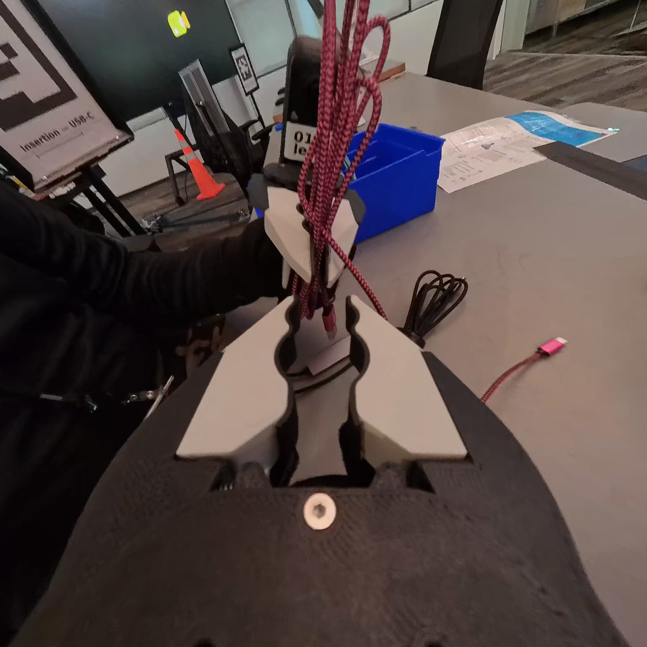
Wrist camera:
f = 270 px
I need to know: is the spot at pixel [20, 522] over 50 cm from the camera? no
i need the depth for the spot at pixel [313, 35]
[cm] Just the number. 369.5
please estimate depth for the spot at pixel [289, 272]
[cm] Just the number. 19.0
